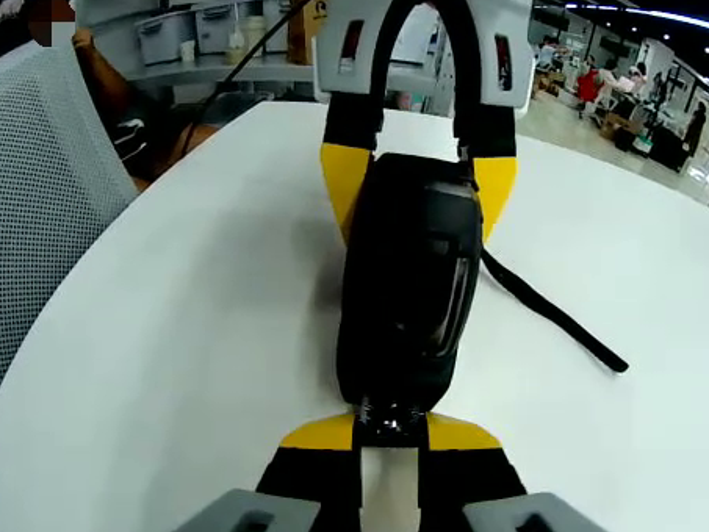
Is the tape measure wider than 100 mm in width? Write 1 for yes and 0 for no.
0
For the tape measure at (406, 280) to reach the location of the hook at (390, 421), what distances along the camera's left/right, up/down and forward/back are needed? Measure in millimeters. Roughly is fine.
left: 5, down: 52, forward: 5
